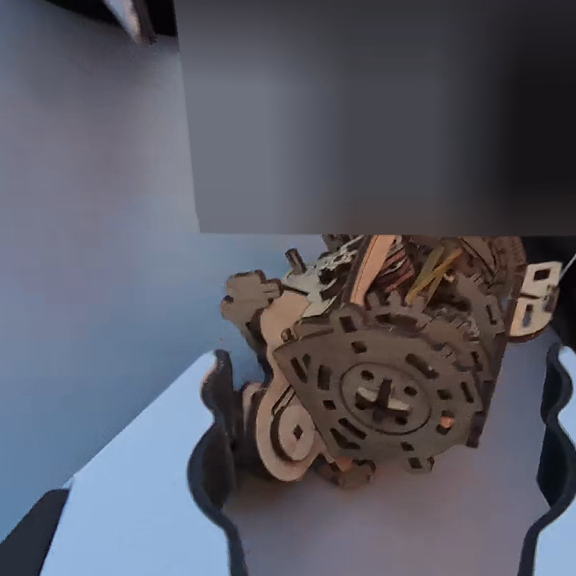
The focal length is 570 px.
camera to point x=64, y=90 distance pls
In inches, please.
9.0 in.
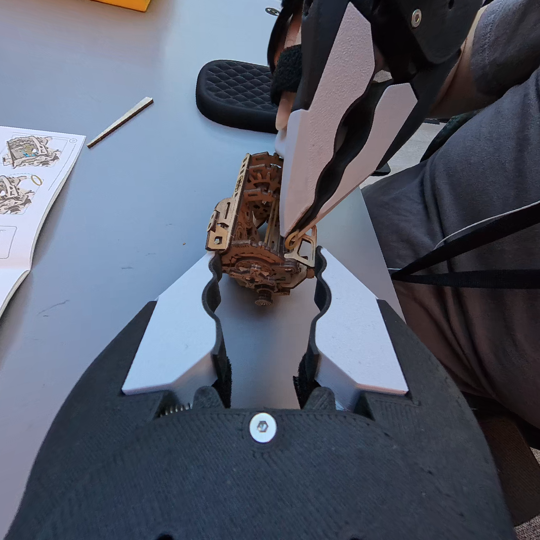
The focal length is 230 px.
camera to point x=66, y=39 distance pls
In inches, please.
11.7 in.
